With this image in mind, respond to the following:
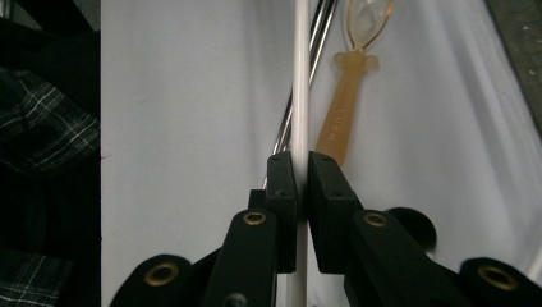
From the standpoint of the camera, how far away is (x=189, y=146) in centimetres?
17.3

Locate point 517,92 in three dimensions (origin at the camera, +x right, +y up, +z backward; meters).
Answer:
(0.147, 0.036, -0.165)

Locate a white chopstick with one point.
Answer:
(301, 77)

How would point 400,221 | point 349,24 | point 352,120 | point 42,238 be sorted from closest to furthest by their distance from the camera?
point 400,221 < point 352,120 < point 349,24 < point 42,238

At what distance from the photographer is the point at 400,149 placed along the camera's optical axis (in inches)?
6.44

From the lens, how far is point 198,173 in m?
0.169

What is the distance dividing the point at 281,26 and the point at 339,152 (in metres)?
0.100

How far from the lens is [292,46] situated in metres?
0.186

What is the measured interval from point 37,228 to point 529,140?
1.208 ft

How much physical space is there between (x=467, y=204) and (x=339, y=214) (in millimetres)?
126

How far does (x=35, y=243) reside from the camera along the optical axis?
0.774ft

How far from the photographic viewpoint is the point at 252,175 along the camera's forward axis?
0.166 metres

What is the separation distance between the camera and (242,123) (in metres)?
0.175

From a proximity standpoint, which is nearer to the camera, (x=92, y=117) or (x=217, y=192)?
(x=217, y=192)

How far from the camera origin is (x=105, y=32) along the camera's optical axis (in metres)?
0.199

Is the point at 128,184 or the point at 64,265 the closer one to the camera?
the point at 128,184

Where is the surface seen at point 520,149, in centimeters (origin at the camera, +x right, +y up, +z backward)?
(14.4, 0.3, -15.8)

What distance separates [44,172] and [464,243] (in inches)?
12.75
